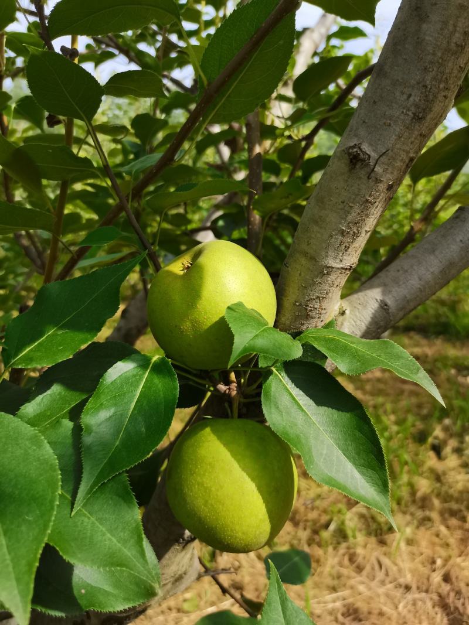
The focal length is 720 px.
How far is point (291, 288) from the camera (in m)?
0.447
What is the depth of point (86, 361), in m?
0.419
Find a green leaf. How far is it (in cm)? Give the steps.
Position in the image: (97, 516)
Edges: (48, 429), (155, 594)
Apparent size = √((155 - 48)² + (594 - 429)²) = 197 px
Actual size ≈ 9.3 cm
Distance from the camera = focal length · actual size / apparent size = 720 · 9.3 / 197 = 34.0 cm
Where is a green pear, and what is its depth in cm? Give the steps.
Position in the image: (231, 484)
Edges: (201, 421), (261, 546)
Apparent size = √((261 - 201)² + (546 - 421)²) = 139 px
Actual size ≈ 7.9 cm
Distance from the camera = focal length · actual size / apparent size = 720 · 7.9 / 139 = 40.9 cm
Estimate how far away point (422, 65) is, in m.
0.383
